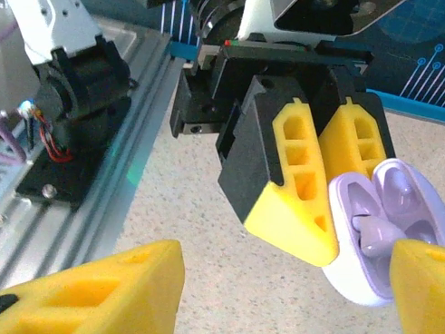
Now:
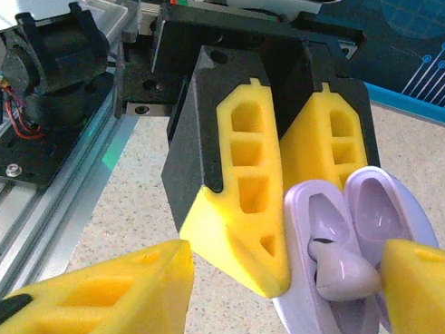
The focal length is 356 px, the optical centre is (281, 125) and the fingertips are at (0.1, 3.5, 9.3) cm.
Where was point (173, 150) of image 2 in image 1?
[232, 158]
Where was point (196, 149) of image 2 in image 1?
[260, 155]
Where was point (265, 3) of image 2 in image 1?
[295, 37]
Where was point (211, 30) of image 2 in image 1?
[259, 63]
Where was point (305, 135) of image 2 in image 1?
[336, 139]
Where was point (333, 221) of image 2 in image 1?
[366, 203]
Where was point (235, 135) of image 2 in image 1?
[287, 142]
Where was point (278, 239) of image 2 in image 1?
[327, 218]
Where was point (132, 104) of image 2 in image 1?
[189, 125]
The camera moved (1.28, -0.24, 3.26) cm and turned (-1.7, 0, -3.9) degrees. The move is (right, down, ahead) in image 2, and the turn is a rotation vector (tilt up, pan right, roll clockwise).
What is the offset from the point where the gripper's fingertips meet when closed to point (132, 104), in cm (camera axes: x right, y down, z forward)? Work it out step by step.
Match in image 1: (189, 125)
Lens distortion: small
With the camera's turn undone = (189, 125) rotated by (1.7, 0, 3.9) degrees = (190, 108)
Parallax in x = 190 − 132 = 58 px
Pixels from centre = 190 − 281 = -91 px
Depth = (focal length × move right − pixels from centre × move ahead) ÷ parallax = (356 × 1.28 − (-91) × 3.26) ÷ 58 = (455.68 − (-296.66)) ÷ 58 = 752.34 ÷ 58 = 13.0 cm
Right of the camera = (x − centre x) × depth ÷ focal length = (132 − 281) × 13.0 ÷ 356 = -5.4 cm
Down from the camera = (y − centre y) × depth ÷ focal length = (104 − 125) × 13.0 ÷ 356 = -0.8 cm
Offset = (right, down, depth) − fingertips = (-5.4, -0.8, 13.0) − (0.1, 3.5, 9.3) = (-5.5, -4.3, 3.7) cm
Between the fingers? no
